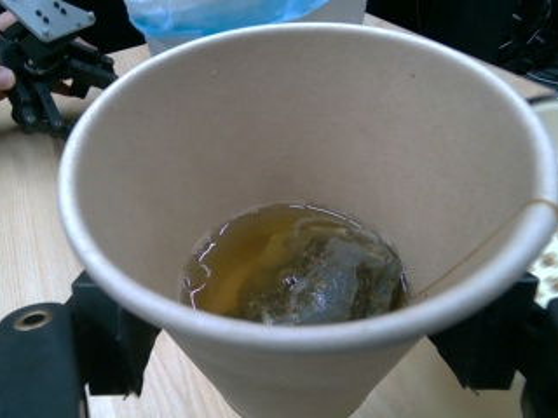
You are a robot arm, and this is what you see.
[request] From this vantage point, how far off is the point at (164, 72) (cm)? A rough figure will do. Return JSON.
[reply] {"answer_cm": 8}
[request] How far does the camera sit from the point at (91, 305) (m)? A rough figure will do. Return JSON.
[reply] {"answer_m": 0.07}
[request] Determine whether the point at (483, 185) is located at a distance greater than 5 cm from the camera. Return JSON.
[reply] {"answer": true}
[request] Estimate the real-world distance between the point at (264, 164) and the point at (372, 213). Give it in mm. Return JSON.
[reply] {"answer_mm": 36}
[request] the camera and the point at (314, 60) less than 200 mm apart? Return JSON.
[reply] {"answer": true}
